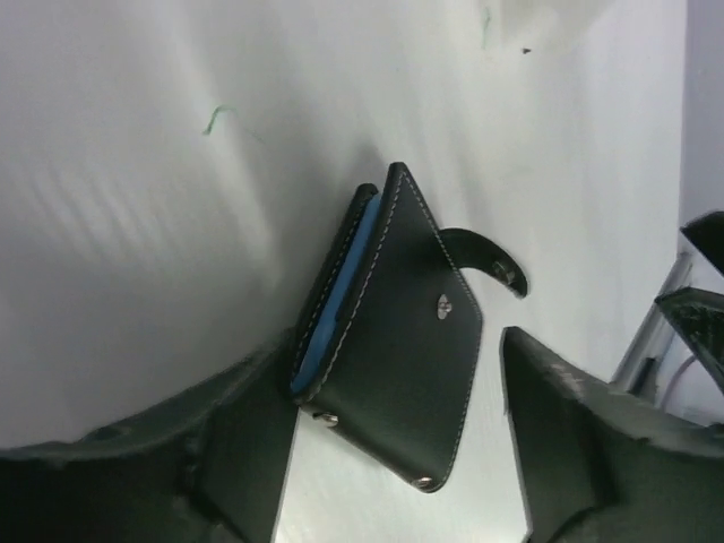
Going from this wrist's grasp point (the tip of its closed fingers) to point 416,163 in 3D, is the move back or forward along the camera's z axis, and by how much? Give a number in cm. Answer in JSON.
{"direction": "forward", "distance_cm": 3.2}

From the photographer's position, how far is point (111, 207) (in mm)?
112

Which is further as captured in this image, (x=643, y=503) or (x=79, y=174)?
(x=79, y=174)

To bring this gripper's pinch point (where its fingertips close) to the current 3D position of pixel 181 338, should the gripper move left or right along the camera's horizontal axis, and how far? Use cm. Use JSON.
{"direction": "left", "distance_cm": 5.7}

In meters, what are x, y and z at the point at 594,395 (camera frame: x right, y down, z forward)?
(0.043, 0.023, 0.086)

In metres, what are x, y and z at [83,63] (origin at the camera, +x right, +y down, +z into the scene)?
(-0.057, -0.043, 0.105)

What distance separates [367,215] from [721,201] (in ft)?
2.007

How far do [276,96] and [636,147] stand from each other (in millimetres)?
326

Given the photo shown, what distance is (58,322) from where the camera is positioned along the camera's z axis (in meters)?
0.108

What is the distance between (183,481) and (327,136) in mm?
107

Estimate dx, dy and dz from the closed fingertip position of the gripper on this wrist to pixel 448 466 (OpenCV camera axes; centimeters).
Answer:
(2.0, 5.4, 3.1)

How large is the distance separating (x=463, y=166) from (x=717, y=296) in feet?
0.351

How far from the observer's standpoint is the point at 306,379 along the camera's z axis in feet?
0.417

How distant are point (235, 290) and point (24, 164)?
0.054 m

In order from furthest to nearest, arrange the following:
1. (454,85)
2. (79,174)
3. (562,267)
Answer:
(562,267), (454,85), (79,174)

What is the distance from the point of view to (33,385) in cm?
10.7

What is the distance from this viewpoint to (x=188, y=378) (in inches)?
5.12

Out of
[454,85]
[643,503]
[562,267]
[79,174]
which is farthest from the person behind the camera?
[562,267]

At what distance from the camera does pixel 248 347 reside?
0.142m

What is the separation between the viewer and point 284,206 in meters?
0.143

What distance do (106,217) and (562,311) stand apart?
0.864 feet

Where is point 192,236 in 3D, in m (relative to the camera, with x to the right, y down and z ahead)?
(-0.042, -0.009, 0.126)

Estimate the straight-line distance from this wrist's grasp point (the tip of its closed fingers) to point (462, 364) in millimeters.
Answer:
49

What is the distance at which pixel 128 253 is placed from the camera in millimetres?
116

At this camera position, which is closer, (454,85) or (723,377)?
(723,377)

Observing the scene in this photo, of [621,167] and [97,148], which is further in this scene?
[621,167]

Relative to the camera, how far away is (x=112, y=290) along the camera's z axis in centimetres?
11.5
